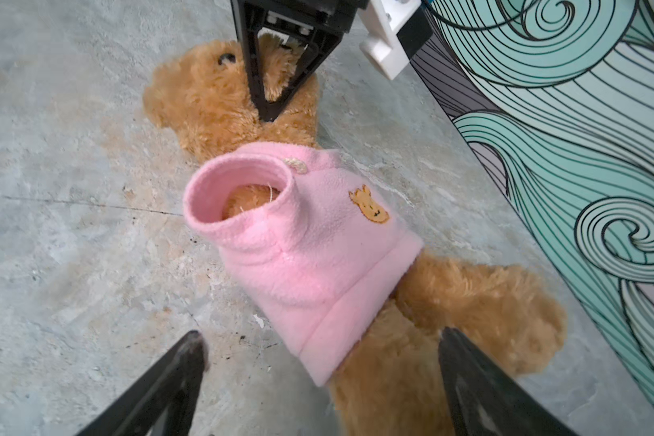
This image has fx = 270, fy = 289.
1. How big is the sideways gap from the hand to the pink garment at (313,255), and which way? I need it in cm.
Left 0.2 centimeters.
